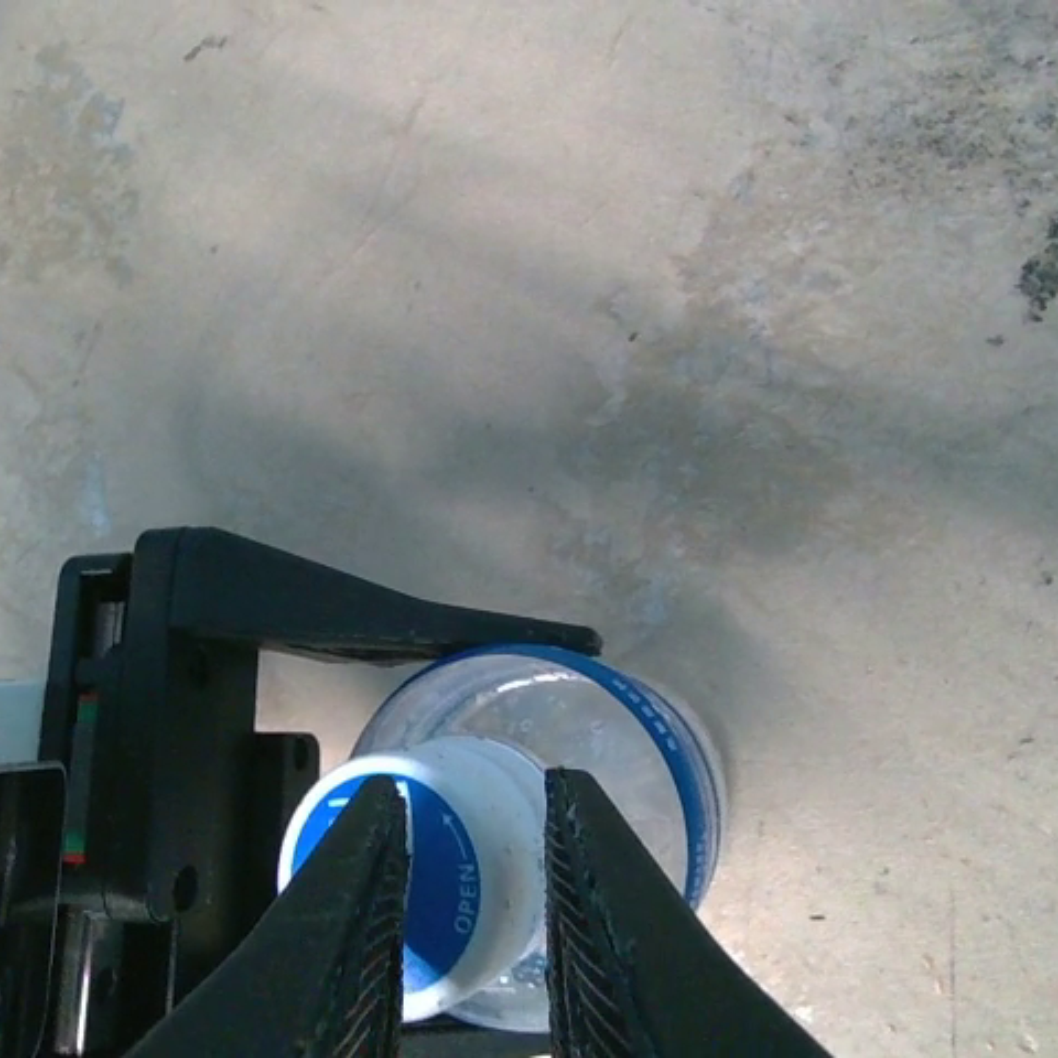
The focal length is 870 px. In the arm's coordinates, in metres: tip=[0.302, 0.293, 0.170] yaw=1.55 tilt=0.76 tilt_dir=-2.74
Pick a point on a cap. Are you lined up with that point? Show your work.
Cap: pixel (488, 904)
Going straight down, the gripper lands at: (484, 816)
Offset right in the image ≈ 0.000 m
Offset up in the image ≈ -0.009 m
Image right, in the arm's axes = (cos(yaw), sin(yaw)) = (cos(1.55), sin(1.55)) = (0.021, 1.000)
Image up, in the arm's axes = (-sin(yaw), cos(yaw)) = (-1.000, 0.021)
Move = offset right × image right + offset up × image up = 0.000 × (0.021, 1.000) + (-0.009) × (-1.000, 0.021) = (0.009, 0.000) m
Goal = tip + move = (0.302, 0.293) + (0.009, 0.000) = (0.311, 0.293) m
Distance to move = √(0.009² + 0.000²) = 0.009 m
Lined up (within 0.02 m)? 0.009 < 0.02, so yes
